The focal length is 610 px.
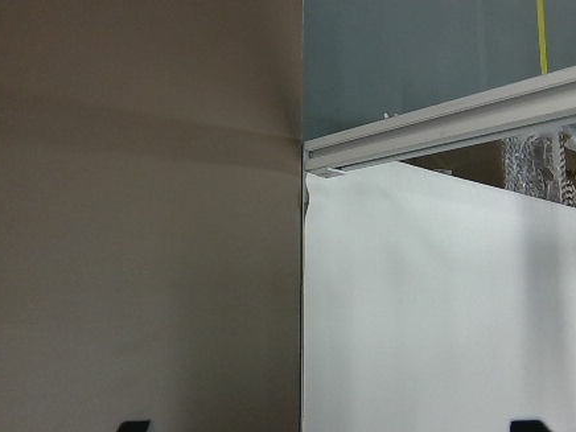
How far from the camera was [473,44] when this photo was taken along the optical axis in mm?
2129

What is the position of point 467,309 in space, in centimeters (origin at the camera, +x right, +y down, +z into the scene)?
(22.1, 11.6, 75.9)

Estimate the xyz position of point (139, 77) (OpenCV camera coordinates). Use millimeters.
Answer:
(-121, -113, 494)

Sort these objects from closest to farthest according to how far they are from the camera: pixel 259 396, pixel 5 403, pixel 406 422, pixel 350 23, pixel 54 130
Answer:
pixel 5 403
pixel 54 130
pixel 259 396
pixel 406 422
pixel 350 23

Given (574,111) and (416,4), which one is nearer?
(574,111)

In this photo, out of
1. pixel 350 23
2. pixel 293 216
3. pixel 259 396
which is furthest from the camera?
pixel 350 23

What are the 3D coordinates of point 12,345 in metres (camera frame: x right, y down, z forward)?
(-0.180, 0.084, 0.398)

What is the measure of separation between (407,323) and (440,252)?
0.110 m

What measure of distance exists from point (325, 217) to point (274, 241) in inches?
3.36

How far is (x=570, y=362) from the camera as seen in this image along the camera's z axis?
906 mm

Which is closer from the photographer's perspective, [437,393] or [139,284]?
[139,284]

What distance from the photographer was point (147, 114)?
0.493 meters

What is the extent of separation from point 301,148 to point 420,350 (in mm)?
270

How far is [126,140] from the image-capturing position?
0.476 metres

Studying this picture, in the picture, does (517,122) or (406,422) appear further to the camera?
(406,422)

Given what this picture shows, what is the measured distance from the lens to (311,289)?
59.2cm

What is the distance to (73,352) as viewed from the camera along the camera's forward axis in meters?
0.423

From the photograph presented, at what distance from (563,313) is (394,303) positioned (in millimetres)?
387

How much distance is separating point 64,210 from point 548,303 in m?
0.719

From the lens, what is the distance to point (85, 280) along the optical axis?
17.19 inches

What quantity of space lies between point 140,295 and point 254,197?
0.468 ft

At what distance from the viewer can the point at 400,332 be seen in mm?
670

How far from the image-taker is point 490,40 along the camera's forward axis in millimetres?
2216
